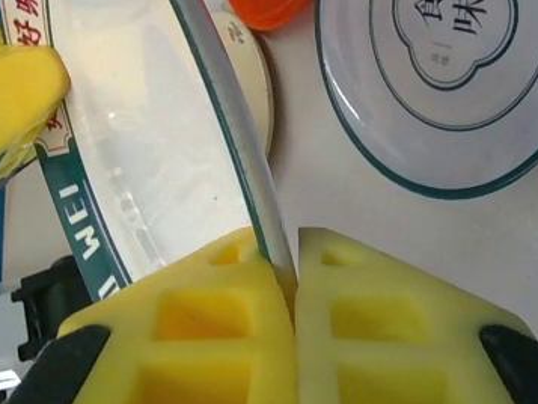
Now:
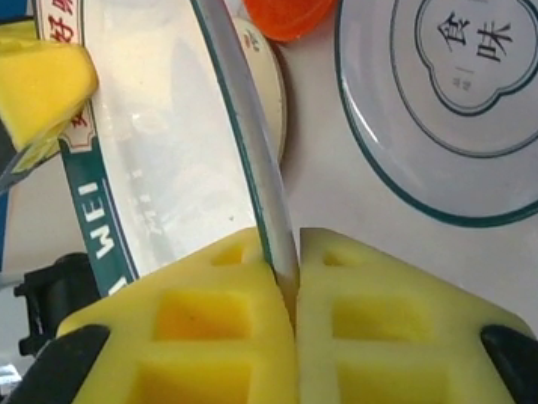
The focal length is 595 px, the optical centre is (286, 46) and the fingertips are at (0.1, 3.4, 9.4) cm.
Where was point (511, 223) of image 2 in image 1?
[492, 193]
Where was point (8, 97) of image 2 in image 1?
out of view
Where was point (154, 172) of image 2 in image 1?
[134, 169]
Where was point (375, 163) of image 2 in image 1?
[360, 143]
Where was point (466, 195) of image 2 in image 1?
[448, 168]
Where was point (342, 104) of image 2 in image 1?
[326, 88]
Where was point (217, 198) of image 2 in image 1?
[202, 190]
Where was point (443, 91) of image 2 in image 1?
[423, 67]
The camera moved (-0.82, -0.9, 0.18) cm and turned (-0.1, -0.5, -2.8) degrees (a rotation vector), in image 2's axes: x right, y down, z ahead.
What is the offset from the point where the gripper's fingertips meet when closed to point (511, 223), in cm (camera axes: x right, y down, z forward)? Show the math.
Match in image 1: (492, 193)
Lens distortion: small
Without the rotation = (492, 193) rotated by (0.1, 0.5, 2.8) degrees = (490, 202)
Parallax in x = 490 - 511 = -21 px
Pixels from centre = 490 - 286 = 204 px
Depth = (focal length * move right - pixels from centre * move ahead) / parallax = (595 * (-0.82) - 204 * 0.18) / (-21) = (-487.9 - 36.72) / (-21) = -524.62 / (-21) = 25.0 cm
Right of the camera = (x - centre x) * depth / focal length = (511 - 286) * 25.0 / 595 = 9.5 cm
Down from the camera = (y - centre y) * depth / focal length = (223 - 46) * 25.0 / 595 = 7.4 cm
Offset = (right, down, depth) - fingertips = (9.5, 7.4, 25.0) - (0.1, 3.4, 9.4) = (9.4, 4.0, 15.6) cm
Between the fingers? no
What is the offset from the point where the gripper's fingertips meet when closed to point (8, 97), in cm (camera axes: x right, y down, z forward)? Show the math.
Match in image 1: out of view, so can't triangulate
Depth: about 20.1 cm
Right of the camera = (x - centre x) * depth / focal length = (8 - 286) * 20.1 / 595 = -9.4 cm
Down from the camera = (y - centre y) * depth / focal length = (97 - 46) * 20.1 / 595 = 1.7 cm
Offset = (right, down, depth) - fingertips = (-9.4, 1.7, 20.1) - (0.1, 3.4, 9.4) = (-9.5, -1.7, 10.7) cm
Between the fingers? no
